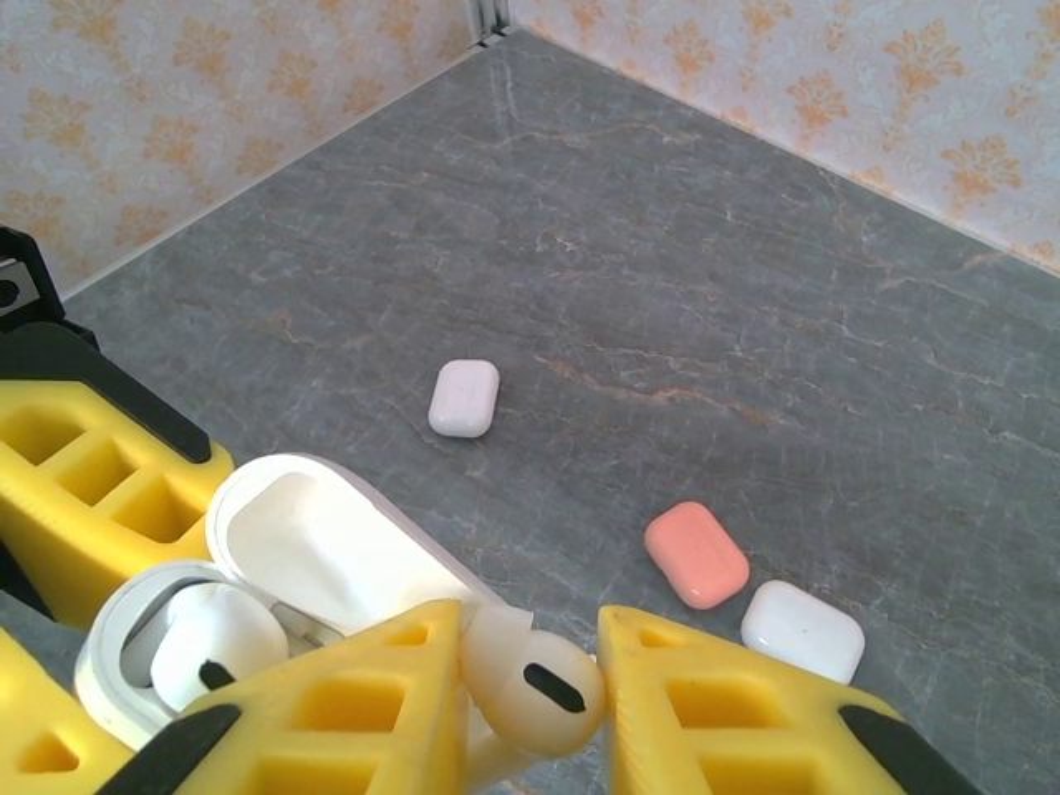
1. To get to the earbud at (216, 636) in this view, which way must the pink case at (693, 550) slide, left or right? Answer in JSON.
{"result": "left"}
2. Is the pink case at (693, 550) less than 8.3 cm wide from edge to edge? Answer in JSON.
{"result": true}
3. left or right: which way does the pink case at (693, 550) go to reach the white charging case at (300, 530)? Answer in JSON.
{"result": "left"}
4. Looking at the pink case at (693, 550), would the white charging case at (300, 530) have to come closer to the camera or go farther from it to end up there? Answer in JSON.
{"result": "farther"}
5. The earbud is fixed. To meet it, should the pink case at (693, 550) go farther from the camera or closer to the camera? Reply with one of those two words. Answer in JSON.
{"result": "closer"}
